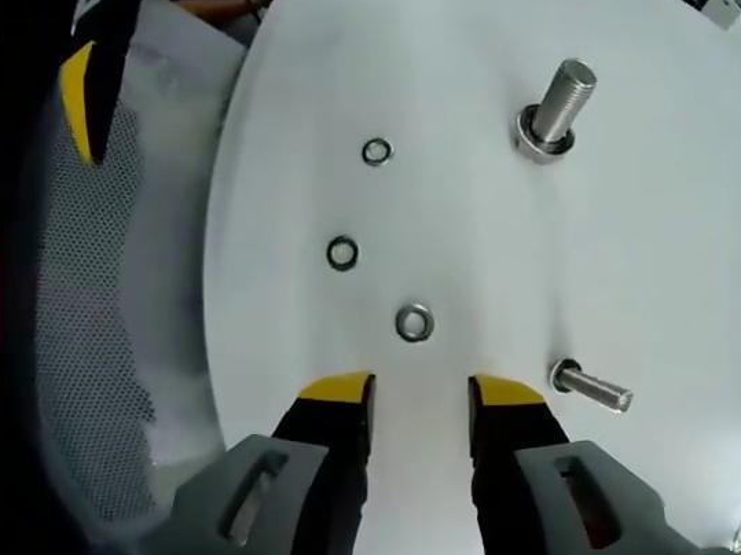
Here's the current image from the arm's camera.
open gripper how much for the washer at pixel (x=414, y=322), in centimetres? ~1.9 centimetres
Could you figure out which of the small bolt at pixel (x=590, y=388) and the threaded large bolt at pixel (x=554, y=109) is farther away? The threaded large bolt
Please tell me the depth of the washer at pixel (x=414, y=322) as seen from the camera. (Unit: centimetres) ~14.5 centimetres
